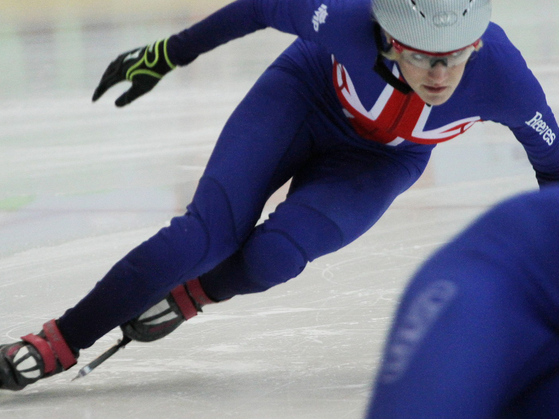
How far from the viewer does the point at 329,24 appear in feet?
15.8

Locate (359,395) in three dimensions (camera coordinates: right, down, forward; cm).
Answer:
(17, 40, 479)

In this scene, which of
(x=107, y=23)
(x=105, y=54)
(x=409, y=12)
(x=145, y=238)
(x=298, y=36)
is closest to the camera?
(x=409, y=12)

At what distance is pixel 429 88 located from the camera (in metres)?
4.55

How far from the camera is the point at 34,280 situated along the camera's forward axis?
255 inches

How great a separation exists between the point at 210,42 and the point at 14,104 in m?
7.03

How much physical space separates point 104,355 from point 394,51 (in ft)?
3.60

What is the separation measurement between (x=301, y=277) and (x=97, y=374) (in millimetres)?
1323

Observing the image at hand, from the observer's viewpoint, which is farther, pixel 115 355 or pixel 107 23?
pixel 107 23

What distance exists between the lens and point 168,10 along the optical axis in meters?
19.2

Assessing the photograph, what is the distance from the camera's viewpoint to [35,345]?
4.82 metres

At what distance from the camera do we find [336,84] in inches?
203

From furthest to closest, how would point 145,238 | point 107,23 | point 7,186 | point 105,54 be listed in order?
point 107,23, point 105,54, point 7,186, point 145,238

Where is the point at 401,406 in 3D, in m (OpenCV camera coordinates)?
(0.13, 0.21, 2.33)

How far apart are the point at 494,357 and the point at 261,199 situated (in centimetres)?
253

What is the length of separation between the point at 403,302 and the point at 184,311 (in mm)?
2681

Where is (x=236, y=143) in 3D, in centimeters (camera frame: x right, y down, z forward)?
(-9, -15, 493)

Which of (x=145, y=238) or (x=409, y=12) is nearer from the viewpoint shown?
(x=409, y=12)

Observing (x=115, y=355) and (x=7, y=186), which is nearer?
(x=115, y=355)

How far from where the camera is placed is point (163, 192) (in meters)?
8.44

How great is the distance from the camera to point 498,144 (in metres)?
9.70

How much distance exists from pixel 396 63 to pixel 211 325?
124 centimetres

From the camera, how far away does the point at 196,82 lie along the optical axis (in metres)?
13.1
